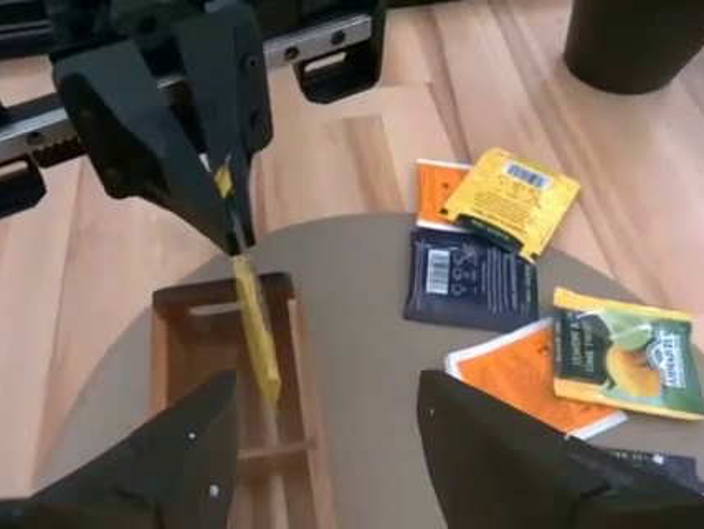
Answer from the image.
In a pixel editor, which arrow, right or left, would you hold to drag a marker placed on the yellow-green tea packet at pixel (625, 366) over to the orange packet at pixel (442, 174)? Answer: Left
If a person has spotted the yellow-green tea packet at pixel (625, 366), is looking leftward in the picture the right advice for finding the darker packet at pixel (475, 286)? Answer: Yes
Is the strip of image to the left of the darker packet at pixel (475, 286) wider than the strip to its right? Answer: Yes
If objects in the photo were listed from top to bottom, which of the orange packet at pixel (442, 174) or the darker packet at pixel (475, 286) would come earlier? Answer: The orange packet
Suppose the photo fades out column by column, beginning on the left. Is the yellow packet at pixel (511, 199) gone before the middle of the picture? Answer: No
Is the gripper's left side, from the camera's view, the side facing the yellow packet at pixel (511, 199)? Answer: No
